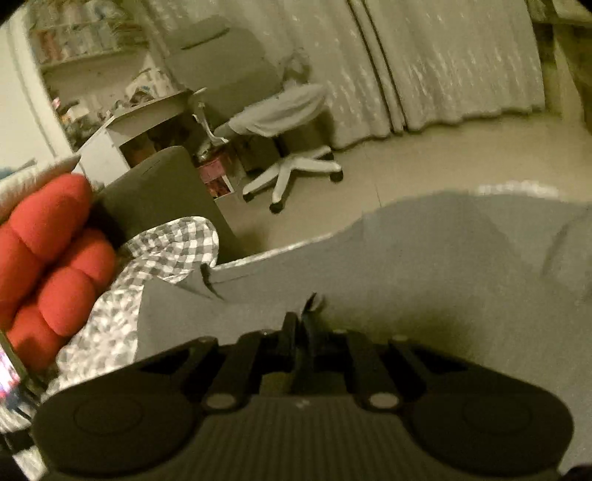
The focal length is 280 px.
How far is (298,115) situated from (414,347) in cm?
111.2

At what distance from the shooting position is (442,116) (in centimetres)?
132.7

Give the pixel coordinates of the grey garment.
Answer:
(425,273)

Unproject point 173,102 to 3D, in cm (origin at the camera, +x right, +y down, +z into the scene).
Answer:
(-65.0, -77.1, 112.1)

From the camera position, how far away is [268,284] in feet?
0.74

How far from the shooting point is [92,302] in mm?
340

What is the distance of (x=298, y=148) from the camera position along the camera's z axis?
57.52 inches

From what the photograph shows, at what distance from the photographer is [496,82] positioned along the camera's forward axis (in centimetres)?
110.5

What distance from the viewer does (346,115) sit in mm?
1437

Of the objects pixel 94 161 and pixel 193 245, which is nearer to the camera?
pixel 193 245

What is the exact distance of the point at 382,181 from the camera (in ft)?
3.72

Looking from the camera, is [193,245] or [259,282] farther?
[193,245]

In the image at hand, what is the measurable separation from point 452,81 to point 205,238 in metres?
1.58

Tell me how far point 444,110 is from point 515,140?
0.46 meters

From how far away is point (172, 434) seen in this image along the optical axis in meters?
0.04

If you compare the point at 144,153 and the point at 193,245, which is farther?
the point at 144,153

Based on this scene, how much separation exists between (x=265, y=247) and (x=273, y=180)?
0.49 meters

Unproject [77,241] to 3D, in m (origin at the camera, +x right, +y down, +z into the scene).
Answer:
(-0.403, -0.026, 0.372)
